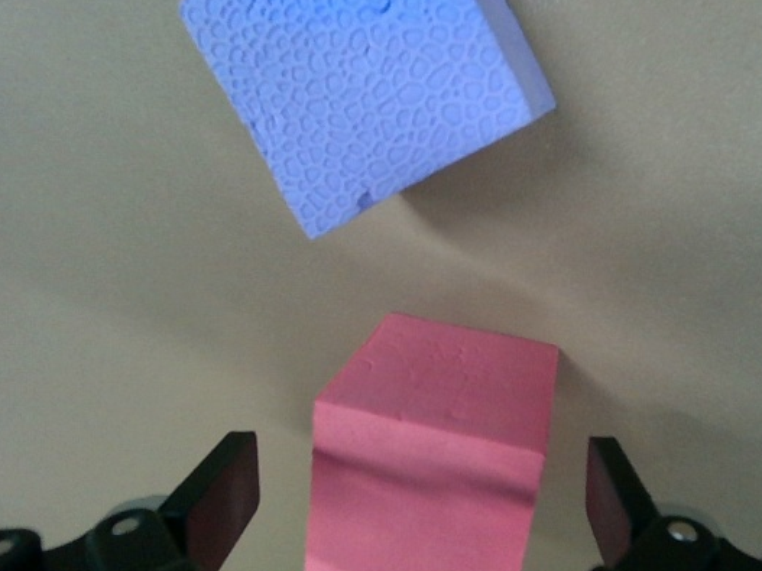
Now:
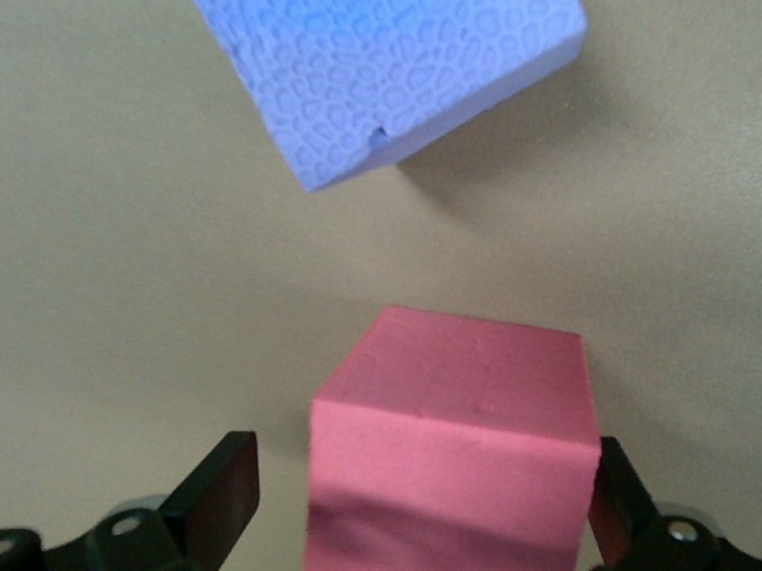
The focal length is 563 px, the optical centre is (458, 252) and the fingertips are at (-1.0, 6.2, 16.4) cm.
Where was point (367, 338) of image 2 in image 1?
[367, 345]
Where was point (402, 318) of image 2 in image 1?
[400, 326]
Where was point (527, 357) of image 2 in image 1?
[502, 367]
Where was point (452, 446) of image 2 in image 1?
[425, 445]
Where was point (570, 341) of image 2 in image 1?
[546, 352]
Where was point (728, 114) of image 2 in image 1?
[693, 158]
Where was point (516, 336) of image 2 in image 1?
[498, 345]
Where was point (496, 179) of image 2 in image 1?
[485, 208]
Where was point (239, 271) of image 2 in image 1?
[265, 276]
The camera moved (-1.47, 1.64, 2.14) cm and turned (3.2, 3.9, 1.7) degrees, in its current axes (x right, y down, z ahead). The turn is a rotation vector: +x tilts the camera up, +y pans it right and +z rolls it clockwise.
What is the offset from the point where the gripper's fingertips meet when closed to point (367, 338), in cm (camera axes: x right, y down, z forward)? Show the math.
Match in image 1: (367, 345)
Lens distortion: small
Corrected for the turn = (367, 345) rotated by (-3.2, -3.9, -1.7) degrees = (329, 382)
Disparity in y = 382 - 338 = 44 px
Pixels from centre = 382 - 252 = 130 px
Depth = (focal length * move down - pixels from centre * move ahead) / disparity = (563 * 1.64 - 130 * 2.14) / 44 = (923.32 - 278.2) / 44 = 645.12 / 44 = 14.7 cm
Right of the camera = (x - centre x) * depth / focal length = (367 - 458) * 14.7 / 563 = -2.4 cm
Down from the camera = (y - centre y) * depth / focal length = (338 - 252) * 14.7 / 563 = 2.2 cm
Offset = (right, down, depth) - fingertips = (-2.4, 2.2, 14.7) - (-1.0, 6.2, 16.4) = (-1.4, -4.0, -1.7) cm
Would closing now pinch that exact spot? no
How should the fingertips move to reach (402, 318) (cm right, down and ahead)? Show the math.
Match in image 1: (400, 326)
Lens distortion: small
Corrected for the turn = (400, 326) rotated by (-3.2, -3.9, -1.7) degrees = (363, 361)
Disparity in y = 361 - 318 = 43 px
Pixels from centre = 361 - 252 = 109 px
Depth = (focal length * move down - pixels from centre * move ahead) / disparity = (563 * 1.64 - 109 * 2.14) / 43 = (923.32 - 233.26) / 43 = 690.06 / 43 = 16.0 cm
Right of the camera = (x - centre x) * depth / focal length = (402 - 458) * 16.0 / 563 = -1.6 cm
Down from the camera = (y - centre y) * depth / focal length = (318 - 252) * 16.0 / 563 = 1.9 cm
Offset = (right, down, depth) - fingertips = (-1.6, 1.9, 16.0) - (-1.0, 6.2, 16.4) = (-0.6, -4.3, -0.4) cm
Would closing now pinch that exact spot? no
